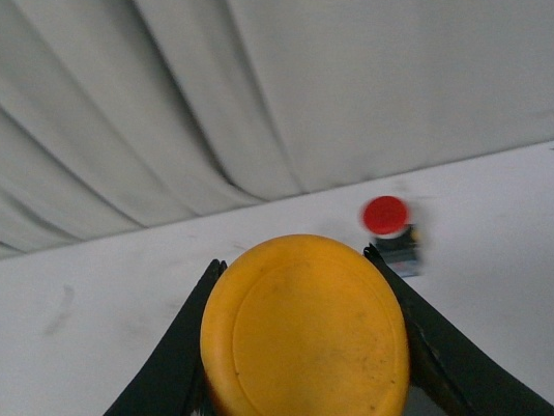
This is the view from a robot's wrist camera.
Looking at this photo, what's the depth of the red-capped button at pixel (384, 213) (centimetres)?
Roughly 32.9 cm.
gripper aperture needed for the red-capped button at pixel (384, 213) (centimetres)?
The red-capped button at pixel (384, 213): about 3.7 cm.
Find the real distance, not the image one, between the yellow cap at pixel (303, 337) and the red-capped button at pixel (384, 213). I need it in centimetres.
About 28.0 cm.
How far off is the yellow cap at pixel (303, 337) from whoever took this picture (centimetres)?
About 6.8 cm.
